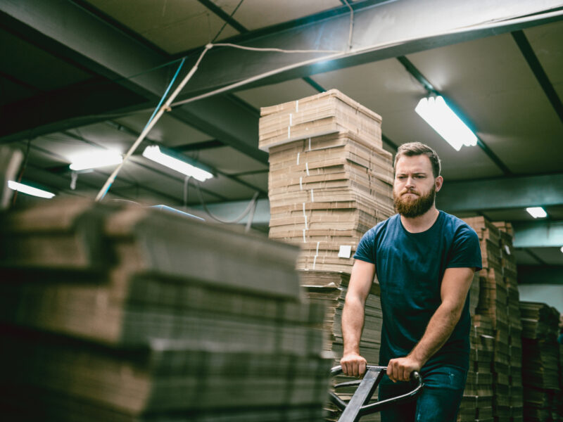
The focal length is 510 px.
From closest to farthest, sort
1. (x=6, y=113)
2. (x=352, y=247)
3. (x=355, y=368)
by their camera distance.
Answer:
(x=355, y=368), (x=352, y=247), (x=6, y=113)

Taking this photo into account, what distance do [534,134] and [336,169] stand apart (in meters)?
4.96

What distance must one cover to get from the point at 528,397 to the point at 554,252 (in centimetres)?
825

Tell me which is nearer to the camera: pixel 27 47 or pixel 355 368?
pixel 355 368

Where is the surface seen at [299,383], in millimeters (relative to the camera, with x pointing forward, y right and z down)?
(1026, 36, 349)

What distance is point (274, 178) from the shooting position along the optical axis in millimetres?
5008

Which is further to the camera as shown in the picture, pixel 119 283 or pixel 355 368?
pixel 355 368

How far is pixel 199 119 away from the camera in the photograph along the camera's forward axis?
290 inches

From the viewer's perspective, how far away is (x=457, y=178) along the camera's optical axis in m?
10.3

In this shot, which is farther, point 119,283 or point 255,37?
point 255,37

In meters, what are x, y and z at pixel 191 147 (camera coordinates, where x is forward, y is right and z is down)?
(9.83, -1.75, -1.23)

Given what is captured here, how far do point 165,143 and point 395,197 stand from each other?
7.32 m

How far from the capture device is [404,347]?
299cm

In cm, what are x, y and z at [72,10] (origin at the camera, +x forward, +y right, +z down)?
(553, -228, -219)

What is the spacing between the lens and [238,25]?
5.77 meters

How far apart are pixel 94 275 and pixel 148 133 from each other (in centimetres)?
875

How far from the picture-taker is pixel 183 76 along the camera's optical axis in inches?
252

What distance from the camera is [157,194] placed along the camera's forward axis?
13.3 metres

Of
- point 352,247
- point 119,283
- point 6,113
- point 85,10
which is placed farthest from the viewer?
point 6,113

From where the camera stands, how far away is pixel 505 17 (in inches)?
173

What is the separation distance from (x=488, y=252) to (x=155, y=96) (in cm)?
497

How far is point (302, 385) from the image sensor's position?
3.39 ft

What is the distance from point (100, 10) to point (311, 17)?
2.36 metres
